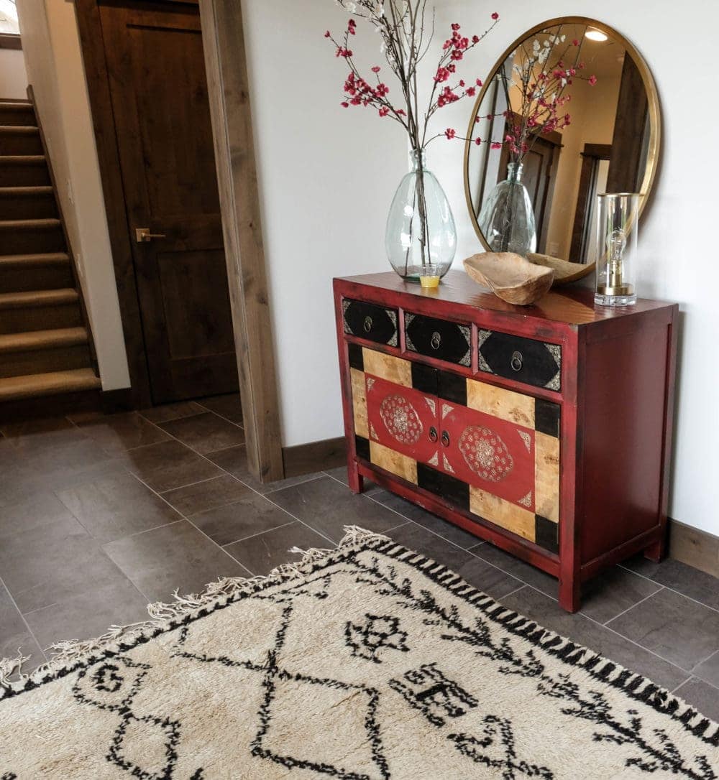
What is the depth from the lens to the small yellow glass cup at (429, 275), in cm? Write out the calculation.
Edges: (429, 263), (429, 289)
True span across the line of sight: about 9.1 cm
Apparent span = 289 - 263 = 26 px
Focal length: about 740 px
Distance from the camera = focal length * true span / apparent span = 740 * 9.1 / 26 = 259.0 cm
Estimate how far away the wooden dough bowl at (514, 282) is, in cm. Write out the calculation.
Edges: (464, 260), (545, 293)
True span across the line of sight: about 26.8 cm
Apparent span = sqrt((545 - 464)^2 + (293 - 260)^2) = 87 px
Distance from the camera = focal length * true span / apparent span = 740 * 26.8 / 87 = 228.0 cm
